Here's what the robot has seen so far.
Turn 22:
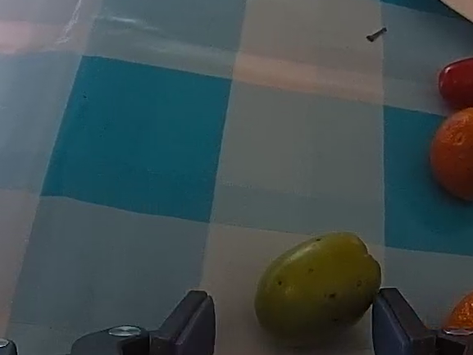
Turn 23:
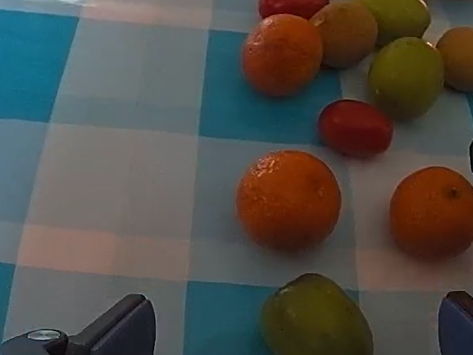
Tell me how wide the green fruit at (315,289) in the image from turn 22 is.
36mm
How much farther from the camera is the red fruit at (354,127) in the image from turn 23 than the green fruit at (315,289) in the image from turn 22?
71mm
